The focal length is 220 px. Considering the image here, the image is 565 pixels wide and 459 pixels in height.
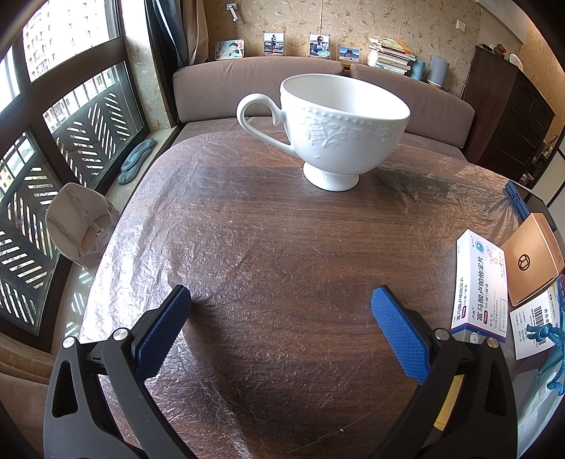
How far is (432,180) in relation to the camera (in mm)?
173

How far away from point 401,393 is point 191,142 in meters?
0.273

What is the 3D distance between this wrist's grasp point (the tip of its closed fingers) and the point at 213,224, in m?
0.061

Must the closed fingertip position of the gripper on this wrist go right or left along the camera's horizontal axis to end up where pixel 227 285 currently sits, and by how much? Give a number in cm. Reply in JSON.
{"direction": "left", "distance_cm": 3.0}

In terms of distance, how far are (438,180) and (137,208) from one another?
0.920 ft

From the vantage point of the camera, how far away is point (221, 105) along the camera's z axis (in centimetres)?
102.9

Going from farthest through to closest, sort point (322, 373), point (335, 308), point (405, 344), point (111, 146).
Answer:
point (111, 146) > point (335, 308) > point (322, 373) > point (405, 344)

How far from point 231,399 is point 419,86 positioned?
1.421 metres

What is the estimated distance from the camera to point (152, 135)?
3.530 feet

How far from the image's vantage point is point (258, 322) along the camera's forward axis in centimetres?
10.6

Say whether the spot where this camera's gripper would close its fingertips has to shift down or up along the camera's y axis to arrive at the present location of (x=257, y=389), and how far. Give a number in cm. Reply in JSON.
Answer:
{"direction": "down", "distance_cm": 4.2}

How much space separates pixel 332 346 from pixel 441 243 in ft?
0.375

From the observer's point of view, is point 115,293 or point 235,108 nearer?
point 115,293

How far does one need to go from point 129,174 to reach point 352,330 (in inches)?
44.46

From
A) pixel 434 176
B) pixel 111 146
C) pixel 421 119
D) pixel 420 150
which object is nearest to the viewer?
pixel 434 176

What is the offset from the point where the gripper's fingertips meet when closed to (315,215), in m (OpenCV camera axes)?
(0.024, -0.046, 0.016)

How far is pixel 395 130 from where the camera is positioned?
0.100 metres

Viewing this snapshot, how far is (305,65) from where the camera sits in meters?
0.852

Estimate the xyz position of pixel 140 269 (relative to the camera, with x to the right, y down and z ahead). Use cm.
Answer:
(-9.3, 2.5, 12.1)

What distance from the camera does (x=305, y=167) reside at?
0.168 meters

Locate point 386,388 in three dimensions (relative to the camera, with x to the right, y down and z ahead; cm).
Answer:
(5.5, 8.3, 8.1)

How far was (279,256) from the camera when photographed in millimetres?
128

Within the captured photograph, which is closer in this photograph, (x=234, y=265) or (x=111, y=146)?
(x=234, y=265)

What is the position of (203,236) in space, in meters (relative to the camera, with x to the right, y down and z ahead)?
(-0.051, 0.004, 0.136)

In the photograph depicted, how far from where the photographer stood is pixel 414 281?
0.117 meters

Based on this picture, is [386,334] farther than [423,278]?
No

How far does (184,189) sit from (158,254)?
0.060 metres
